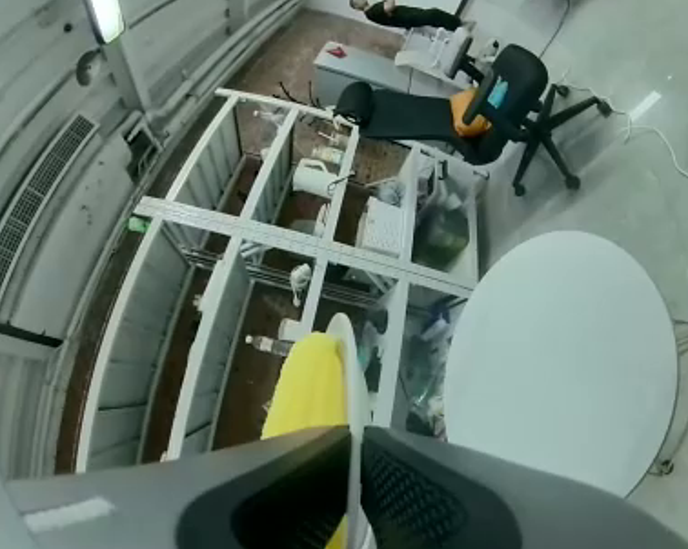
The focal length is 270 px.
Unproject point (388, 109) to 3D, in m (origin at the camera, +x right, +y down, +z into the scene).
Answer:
(0.212, -0.817, 1.249)

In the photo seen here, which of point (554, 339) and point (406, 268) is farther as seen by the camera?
point (406, 268)

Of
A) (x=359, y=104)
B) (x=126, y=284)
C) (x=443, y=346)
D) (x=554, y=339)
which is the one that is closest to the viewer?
(x=554, y=339)

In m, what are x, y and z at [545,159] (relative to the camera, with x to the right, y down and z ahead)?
(1.081, -0.647, 1.236)

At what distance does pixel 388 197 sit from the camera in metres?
1.61

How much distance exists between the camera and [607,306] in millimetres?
271

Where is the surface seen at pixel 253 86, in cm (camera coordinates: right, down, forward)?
(-96.2, -200.0, 257.3)

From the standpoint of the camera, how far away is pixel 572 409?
281 mm

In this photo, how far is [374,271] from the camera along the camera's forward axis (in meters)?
1.31

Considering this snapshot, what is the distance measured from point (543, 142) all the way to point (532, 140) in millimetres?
80

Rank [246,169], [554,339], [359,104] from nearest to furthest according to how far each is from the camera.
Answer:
1. [554,339]
2. [359,104]
3. [246,169]

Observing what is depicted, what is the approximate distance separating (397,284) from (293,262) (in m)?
0.84

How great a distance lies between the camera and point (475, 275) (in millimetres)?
1416

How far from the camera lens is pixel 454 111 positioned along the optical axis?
1.22 meters

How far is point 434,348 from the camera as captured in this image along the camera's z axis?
1.58 metres

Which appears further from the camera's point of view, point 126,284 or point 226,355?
point 226,355

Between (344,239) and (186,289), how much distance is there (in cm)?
115.9

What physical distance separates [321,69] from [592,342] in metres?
2.59

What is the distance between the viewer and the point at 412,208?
1509mm

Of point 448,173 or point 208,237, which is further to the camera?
point 208,237

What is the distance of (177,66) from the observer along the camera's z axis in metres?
2.11

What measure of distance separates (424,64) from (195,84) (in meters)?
2.09

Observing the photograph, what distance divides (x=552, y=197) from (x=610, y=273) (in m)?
1.18
